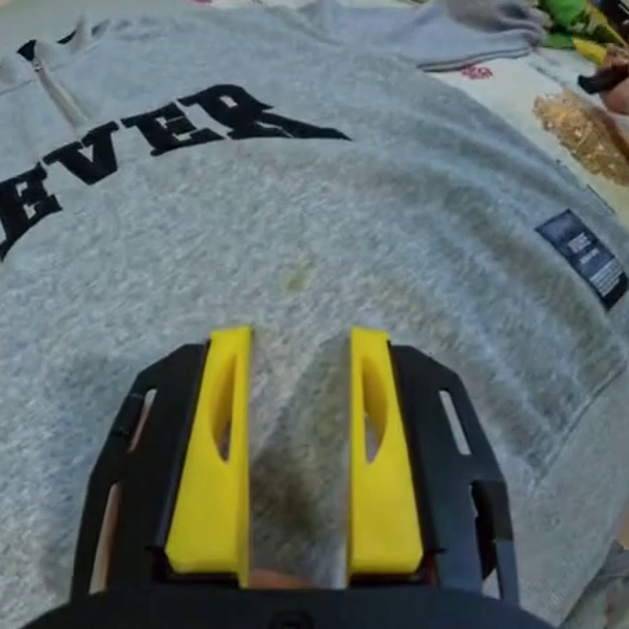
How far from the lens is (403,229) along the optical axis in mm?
341

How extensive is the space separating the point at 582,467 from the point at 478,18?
43.67 inches

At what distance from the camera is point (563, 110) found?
58.8 centimetres

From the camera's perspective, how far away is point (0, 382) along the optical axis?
0.758ft

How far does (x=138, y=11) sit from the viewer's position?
0.703 meters

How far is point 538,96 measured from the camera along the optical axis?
60.3 centimetres

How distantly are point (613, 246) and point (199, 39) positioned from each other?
0.697 meters

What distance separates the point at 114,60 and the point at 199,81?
0.197 meters

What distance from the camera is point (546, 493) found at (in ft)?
0.757

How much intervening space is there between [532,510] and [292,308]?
225 mm

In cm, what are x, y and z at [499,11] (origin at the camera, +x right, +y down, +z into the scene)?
(50.5, -81.5, 79.9)

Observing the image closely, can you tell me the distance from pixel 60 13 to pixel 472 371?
1.329 m

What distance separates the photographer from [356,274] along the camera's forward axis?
310 mm

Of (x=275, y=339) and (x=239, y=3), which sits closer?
(x=275, y=339)

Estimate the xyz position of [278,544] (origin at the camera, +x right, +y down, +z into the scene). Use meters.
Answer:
(-0.020, 0.135, 0.204)

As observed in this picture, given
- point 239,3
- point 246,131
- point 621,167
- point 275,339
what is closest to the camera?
point 275,339

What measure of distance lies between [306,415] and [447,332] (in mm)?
126

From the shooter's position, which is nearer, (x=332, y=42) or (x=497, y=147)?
(x=497, y=147)

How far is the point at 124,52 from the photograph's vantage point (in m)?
0.528

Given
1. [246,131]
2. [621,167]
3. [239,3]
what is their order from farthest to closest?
[239,3] > [621,167] > [246,131]

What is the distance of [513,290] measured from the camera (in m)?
0.318

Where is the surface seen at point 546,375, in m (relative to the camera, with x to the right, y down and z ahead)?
(0.185, 0.048, 0.278)

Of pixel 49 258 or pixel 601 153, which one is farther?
pixel 601 153
